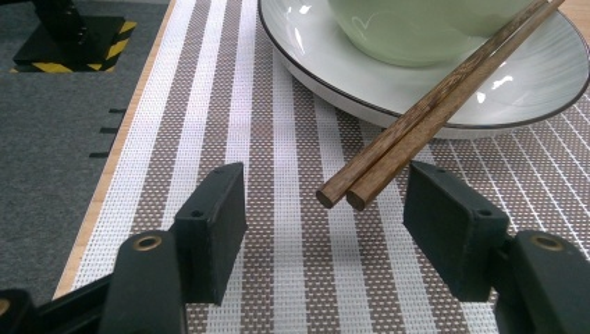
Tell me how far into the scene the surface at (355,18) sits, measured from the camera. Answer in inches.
6.1 in
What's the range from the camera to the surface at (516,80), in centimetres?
17.2 cm
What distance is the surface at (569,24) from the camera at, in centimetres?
17.0 cm
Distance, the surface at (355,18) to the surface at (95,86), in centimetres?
116.7 cm
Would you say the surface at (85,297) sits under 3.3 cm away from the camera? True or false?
false
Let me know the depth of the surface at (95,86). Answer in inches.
41.0 in
